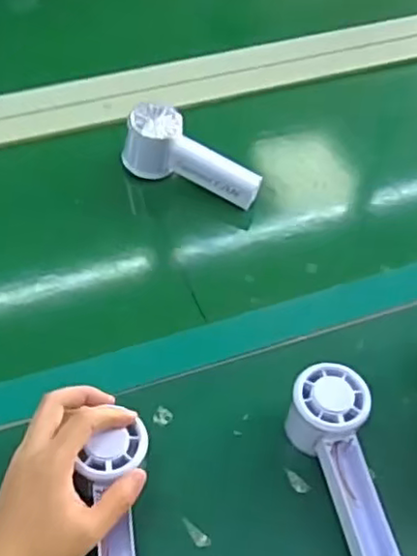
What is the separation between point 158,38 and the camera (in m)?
1.465

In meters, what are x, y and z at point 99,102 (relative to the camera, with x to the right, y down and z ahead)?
(-0.131, -0.202, 0.798)

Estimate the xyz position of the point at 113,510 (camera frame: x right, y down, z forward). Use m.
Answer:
(-0.065, 0.158, 0.429)

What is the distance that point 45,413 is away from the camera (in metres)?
0.458

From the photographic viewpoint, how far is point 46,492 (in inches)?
16.05

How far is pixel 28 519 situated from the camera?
0.406 meters

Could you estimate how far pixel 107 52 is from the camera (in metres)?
1.435

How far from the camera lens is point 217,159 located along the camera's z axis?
2.269ft

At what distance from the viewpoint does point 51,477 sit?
41.3 cm

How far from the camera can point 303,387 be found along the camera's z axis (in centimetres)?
50.2

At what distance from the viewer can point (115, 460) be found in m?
0.450

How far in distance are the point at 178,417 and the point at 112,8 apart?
105.1 centimetres

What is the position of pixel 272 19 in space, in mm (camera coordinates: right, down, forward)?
(134, -551, 1510)
